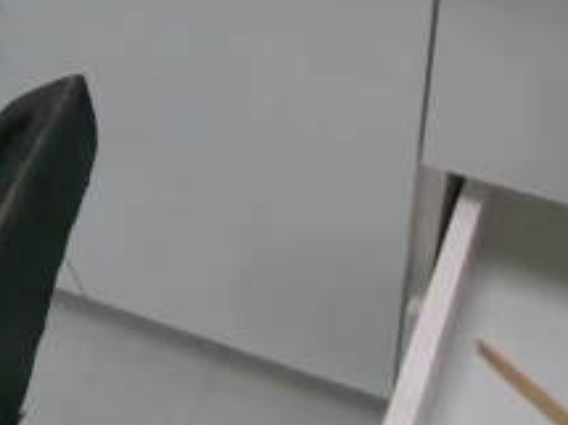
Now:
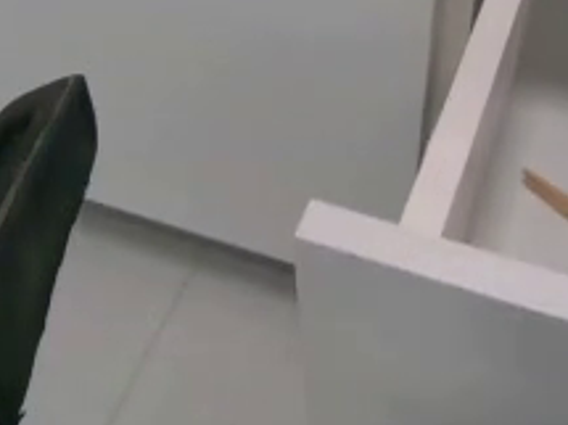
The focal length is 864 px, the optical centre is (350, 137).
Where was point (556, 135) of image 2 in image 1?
[505, 306]
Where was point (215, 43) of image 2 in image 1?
[243, 232]
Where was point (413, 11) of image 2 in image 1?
[393, 231]
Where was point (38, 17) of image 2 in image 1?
[104, 201]
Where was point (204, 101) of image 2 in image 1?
[233, 264]
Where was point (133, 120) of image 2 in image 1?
[174, 269]
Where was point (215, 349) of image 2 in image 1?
out of view
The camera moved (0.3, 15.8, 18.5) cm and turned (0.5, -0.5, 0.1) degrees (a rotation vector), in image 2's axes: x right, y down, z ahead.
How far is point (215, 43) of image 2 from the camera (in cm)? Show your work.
Same point in image 1: (243, 232)
Lens distortion: small
Corrected for the turn = (243, 232) rotated by (-0.5, 0.5, -0.1) degrees = (251, 240)
Disparity in y = 240 - 43 = 197 px
Pixels from centre = 240 - 137 = 103 px
Depth = (focal length · move down - pixels from centre · move ahead) / disparity = (864 · 15.8 - 103 · 18.5) / 197 = (13651.2 - 1905.5) / 197 = 11745.7 / 197 = 59.6 cm
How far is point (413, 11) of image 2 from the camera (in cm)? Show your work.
Same point in image 1: (393, 231)
Lens distortion: small
Corrected for the turn = (393, 231) rotated by (-0.5, 0.5, -0.1) degrees = (401, 239)
Disparity in y = 239 - 11 = 228 px
Pixels from centre = 239 - 137 = 102 px
Depth = (focal length · move down - pixels from centre · move ahead) / disparity = (864 · 15.8 - 102 · 18.5) / 228 = (13651.2 - 1887) / 228 = 11764.2 / 228 = 51.6 cm
